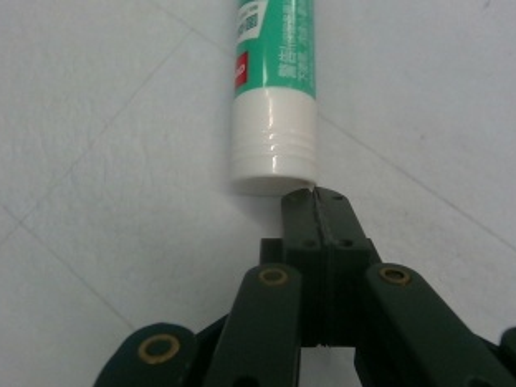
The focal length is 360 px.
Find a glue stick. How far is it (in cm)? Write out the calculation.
Pixel: (273, 148)
Edge pixels: (235, 97), (315, 97)
Apparent size = 315 - 235 = 80 px
Real size ≈ 2.5 cm
Distance from the camera = focal length * real size / apparent size = 360 * 2.5 / 80 = 11.2 cm
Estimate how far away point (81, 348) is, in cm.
11.3
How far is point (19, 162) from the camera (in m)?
0.13
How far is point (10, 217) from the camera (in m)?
0.12
